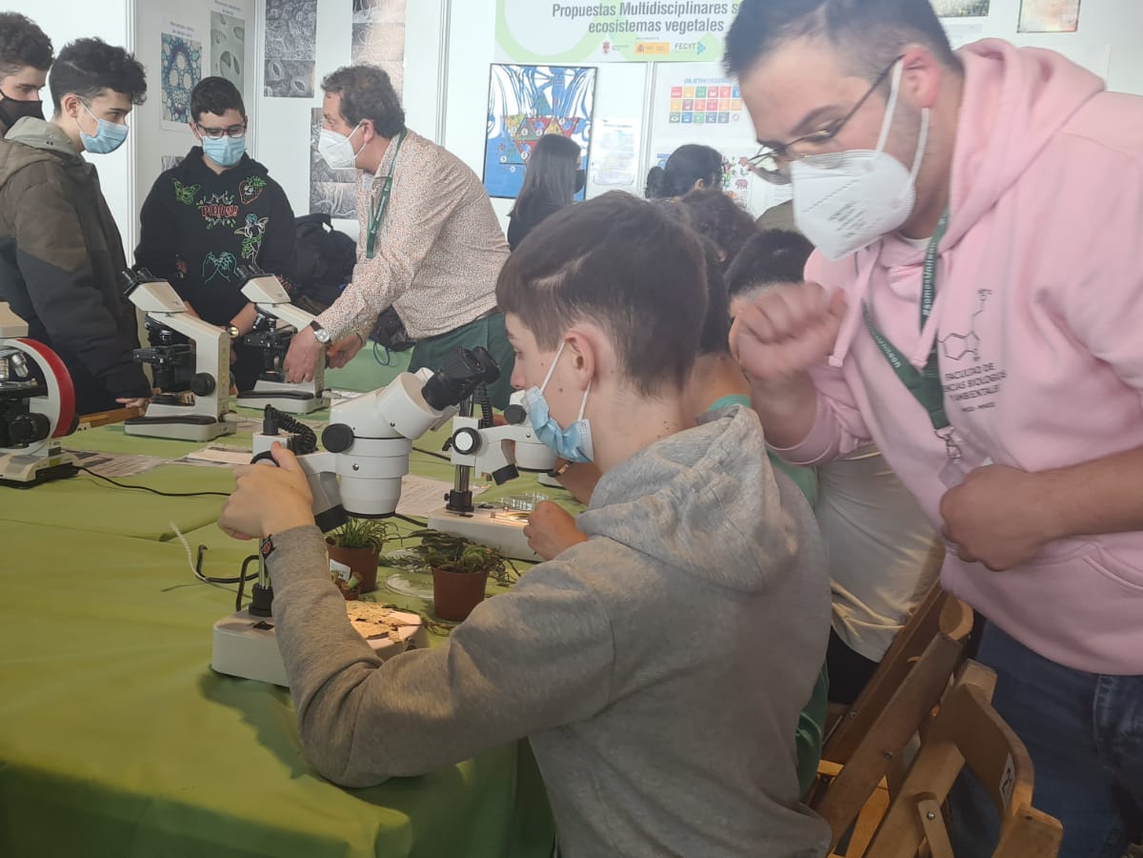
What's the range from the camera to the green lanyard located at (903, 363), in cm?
About 157.8 cm.

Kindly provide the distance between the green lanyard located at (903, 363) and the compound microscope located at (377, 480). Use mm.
The distance is about 608 mm.

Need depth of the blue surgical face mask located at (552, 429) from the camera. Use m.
Around 1.545 m.

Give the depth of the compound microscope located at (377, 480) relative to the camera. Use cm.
Approximately 169.7 cm.

